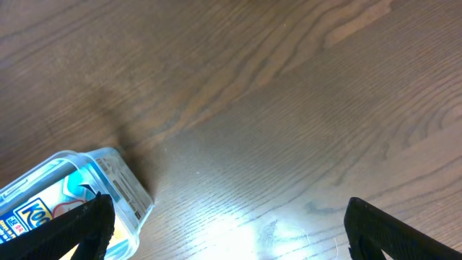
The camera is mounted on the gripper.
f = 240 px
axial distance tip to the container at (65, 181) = 6.9 inches
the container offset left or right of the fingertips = 8.5 inches left
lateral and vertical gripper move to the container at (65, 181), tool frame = 8.5 inches left; 4.7 inches down
